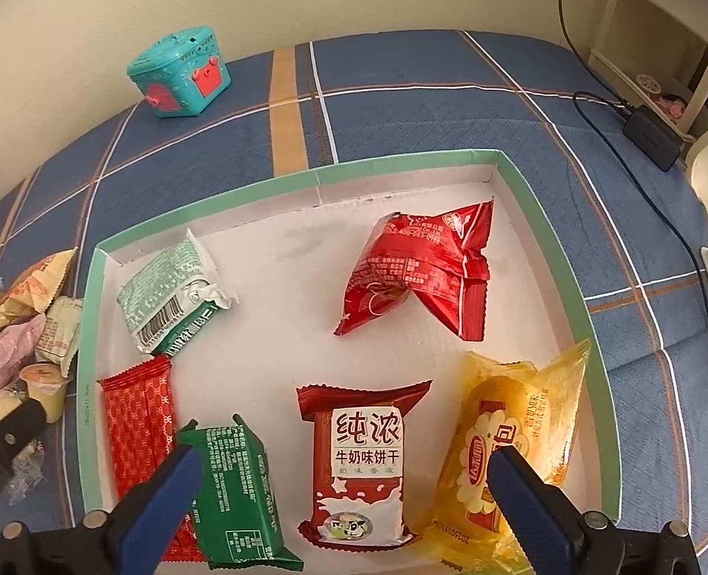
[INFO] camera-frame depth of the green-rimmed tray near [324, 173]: 8.0 in
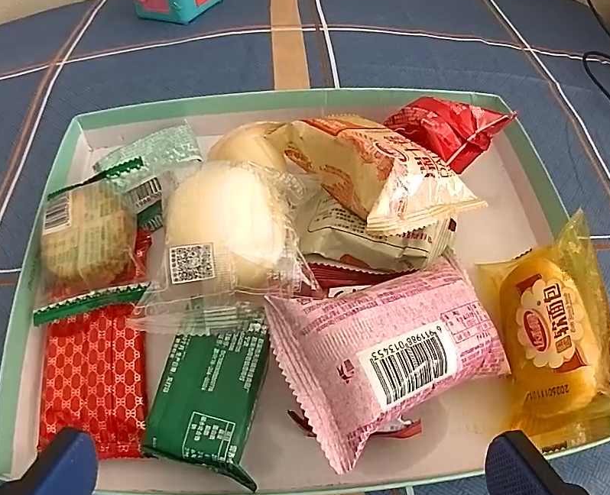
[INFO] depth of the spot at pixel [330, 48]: 14.3 in
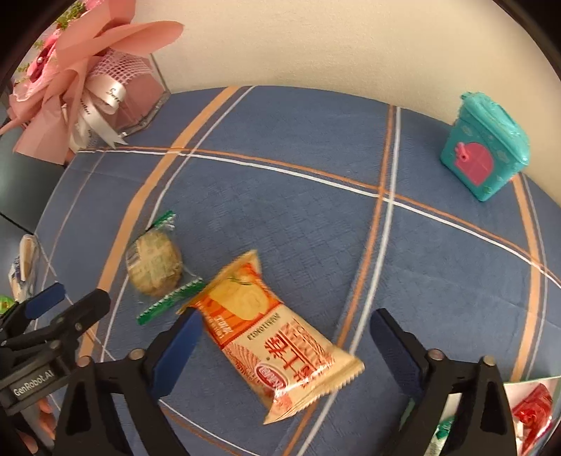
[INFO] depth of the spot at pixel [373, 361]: 4.7 in
